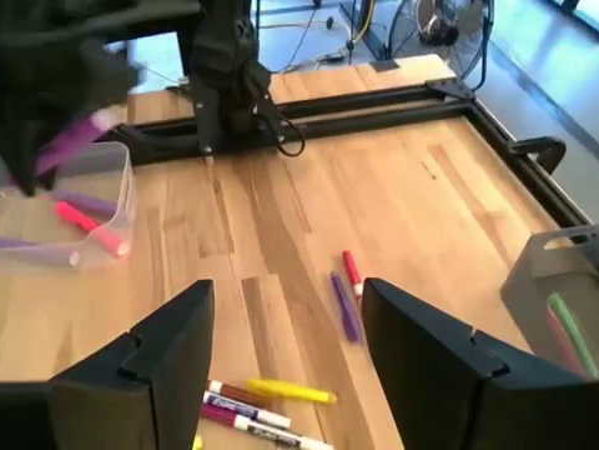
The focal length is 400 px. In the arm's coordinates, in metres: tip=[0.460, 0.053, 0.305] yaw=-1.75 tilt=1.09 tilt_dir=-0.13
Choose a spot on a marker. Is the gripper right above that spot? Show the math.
Marker: at (79, 131)
Going straight down, the gripper lands: below the image
Error right in the image ≈ -0.156 m
Error up in the image ≈ 0.203 m
Image right, in the arm's axes = (cos(yaw), sin(yaw)) = (cos(-1.75), sin(-1.75)) = (-0.178, -0.984)
Image up, in the arm's axes = (-sin(yaw), cos(yaw)) = (0.984, -0.178)
Move = error right × image right + error up × image up = -0.156 × (-0.178, -0.984) + 0.203 × (0.984, -0.178) = (0.228, 0.117) m
Target = tip + move = (0.460, 0.053) + (0.228, 0.117) = (0.688, 0.170) m
Distance to move = √(0.228² + 0.117²) = 0.256 m
Lined up (within 0.02 m)? 0.256 ≥ 0.02, so no
